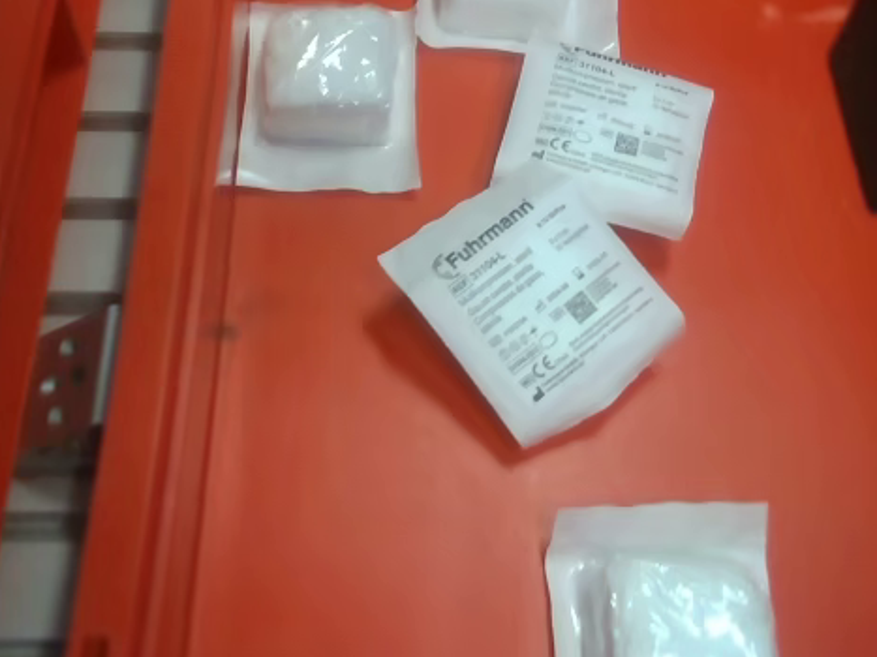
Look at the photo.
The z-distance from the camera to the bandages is 384mm.
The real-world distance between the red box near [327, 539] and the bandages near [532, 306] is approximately 102mm.
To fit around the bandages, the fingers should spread 70mm.
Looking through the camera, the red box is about 376mm away.
